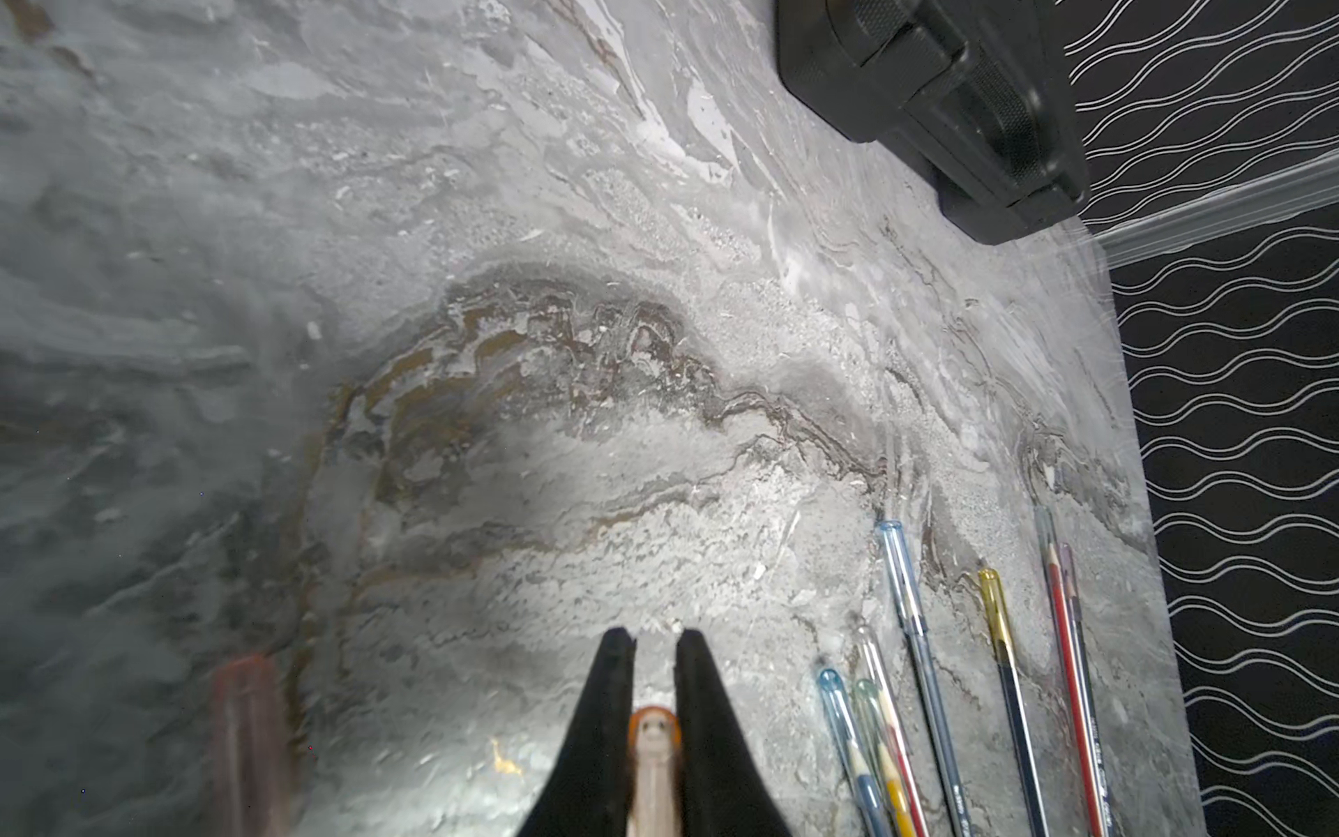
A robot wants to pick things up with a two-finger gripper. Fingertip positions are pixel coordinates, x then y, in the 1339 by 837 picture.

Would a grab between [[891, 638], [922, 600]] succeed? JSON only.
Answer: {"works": true}

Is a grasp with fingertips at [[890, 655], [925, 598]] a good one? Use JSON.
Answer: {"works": true}

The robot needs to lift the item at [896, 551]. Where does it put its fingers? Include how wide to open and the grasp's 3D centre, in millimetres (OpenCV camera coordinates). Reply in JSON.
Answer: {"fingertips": [[888, 634], [923, 603]], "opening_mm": 33, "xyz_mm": [112, 94, 211]}

